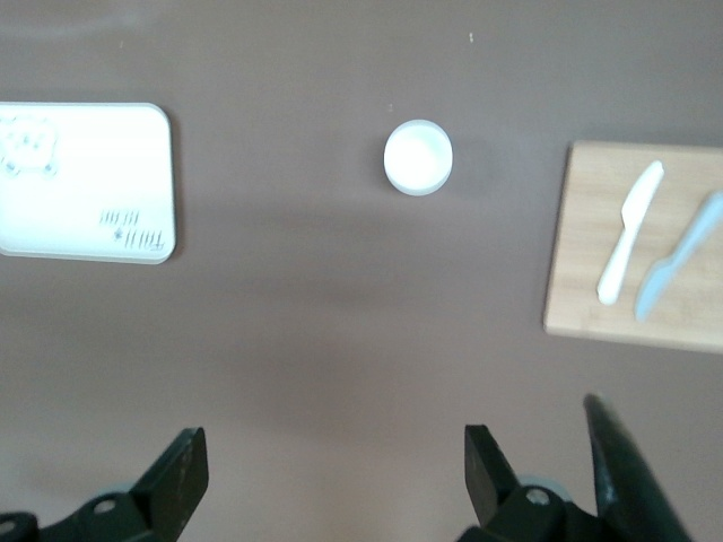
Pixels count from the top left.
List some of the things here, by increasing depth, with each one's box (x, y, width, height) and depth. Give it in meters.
light blue plastic knife: [635, 191, 88, 131]; 0.518 m
white round cap: [384, 120, 69, 75]; 0.525 m
white plastic knife: [598, 160, 66, 145]; 0.528 m
wooden cutting board: [545, 141, 178, 211]; 0.544 m

